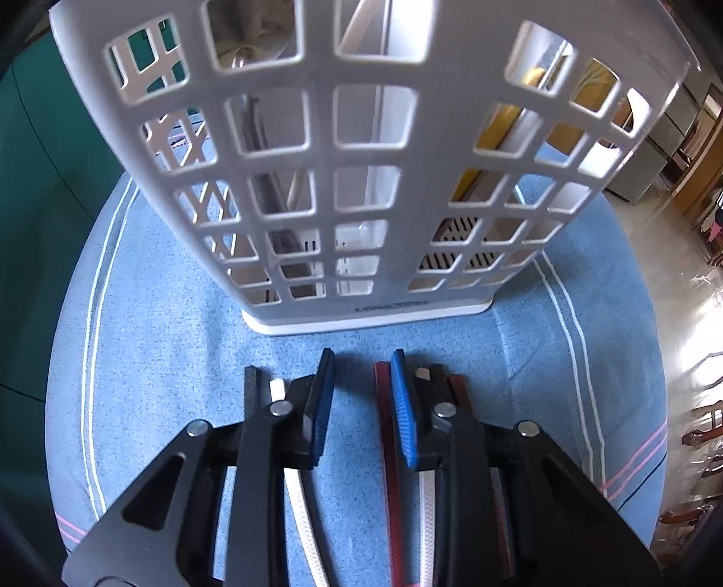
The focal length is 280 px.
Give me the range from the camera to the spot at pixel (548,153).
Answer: 21.2 cm.
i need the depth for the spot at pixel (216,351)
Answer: 12.4 cm.
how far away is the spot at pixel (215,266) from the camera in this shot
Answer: 7.5 cm.
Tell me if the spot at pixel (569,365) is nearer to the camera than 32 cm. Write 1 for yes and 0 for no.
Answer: 1
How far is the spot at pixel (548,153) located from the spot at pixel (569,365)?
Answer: 21.1 cm.
